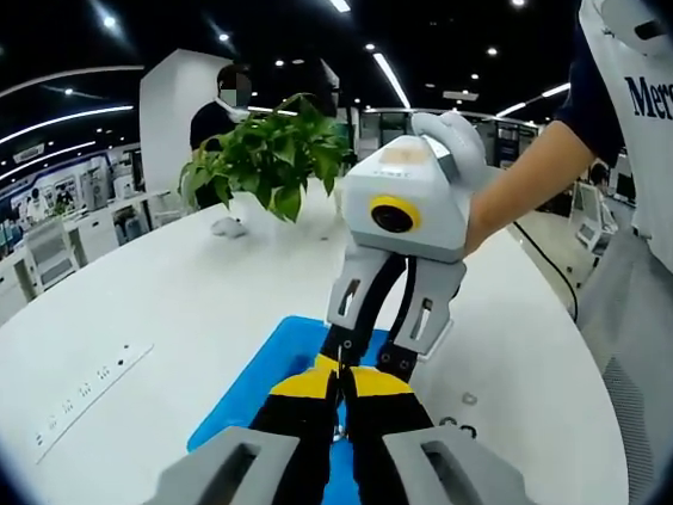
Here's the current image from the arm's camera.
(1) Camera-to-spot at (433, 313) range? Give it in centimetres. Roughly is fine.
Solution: About 14 centimeters.
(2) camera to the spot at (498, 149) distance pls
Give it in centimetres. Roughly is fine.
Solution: About 447 centimeters.
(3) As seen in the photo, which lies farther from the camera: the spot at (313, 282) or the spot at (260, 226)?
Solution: The spot at (260, 226).
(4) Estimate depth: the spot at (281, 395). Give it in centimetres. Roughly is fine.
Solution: About 8 centimeters.
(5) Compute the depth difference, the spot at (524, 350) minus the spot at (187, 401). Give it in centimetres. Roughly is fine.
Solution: About 3 centimeters.
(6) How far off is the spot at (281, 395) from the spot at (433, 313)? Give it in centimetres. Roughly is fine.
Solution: About 10 centimeters.
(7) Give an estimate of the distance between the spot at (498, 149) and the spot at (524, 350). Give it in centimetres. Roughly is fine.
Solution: About 597 centimeters.
